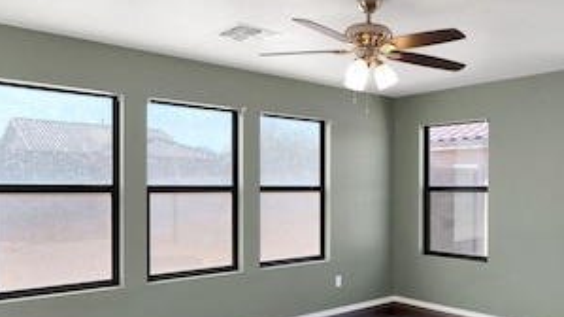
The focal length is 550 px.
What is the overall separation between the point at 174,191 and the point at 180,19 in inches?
64.4

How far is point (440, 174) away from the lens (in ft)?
20.2

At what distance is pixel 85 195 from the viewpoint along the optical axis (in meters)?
4.50

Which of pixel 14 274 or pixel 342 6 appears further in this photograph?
pixel 14 274

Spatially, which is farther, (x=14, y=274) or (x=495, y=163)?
(x=495, y=163)

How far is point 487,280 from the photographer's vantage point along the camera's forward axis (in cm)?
548

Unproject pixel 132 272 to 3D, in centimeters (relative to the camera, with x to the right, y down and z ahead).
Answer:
(-117, 93, 462)

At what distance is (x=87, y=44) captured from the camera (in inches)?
177

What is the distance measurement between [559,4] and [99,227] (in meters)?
3.72

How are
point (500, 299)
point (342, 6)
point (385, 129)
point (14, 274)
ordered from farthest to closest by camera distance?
point (385, 129) → point (500, 299) → point (14, 274) → point (342, 6)

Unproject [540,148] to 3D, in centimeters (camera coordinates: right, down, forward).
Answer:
(252, -10, 506)

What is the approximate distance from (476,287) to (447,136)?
1717 millimetres

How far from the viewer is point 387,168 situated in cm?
657

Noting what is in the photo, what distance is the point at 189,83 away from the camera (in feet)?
16.3

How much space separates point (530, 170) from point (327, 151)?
2.13 meters

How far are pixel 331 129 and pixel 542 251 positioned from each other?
2516 mm

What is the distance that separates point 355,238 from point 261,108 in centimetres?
189

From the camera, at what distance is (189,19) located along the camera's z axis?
3.83 metres

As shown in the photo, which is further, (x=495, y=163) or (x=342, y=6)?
(x=495, y=163)

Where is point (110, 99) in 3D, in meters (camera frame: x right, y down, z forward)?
(-1.35, -0.47, 4.67)

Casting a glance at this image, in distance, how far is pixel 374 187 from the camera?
6397mm

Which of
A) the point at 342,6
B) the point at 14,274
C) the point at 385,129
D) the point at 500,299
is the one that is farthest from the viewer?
the point at 385,129

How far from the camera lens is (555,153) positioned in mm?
4938
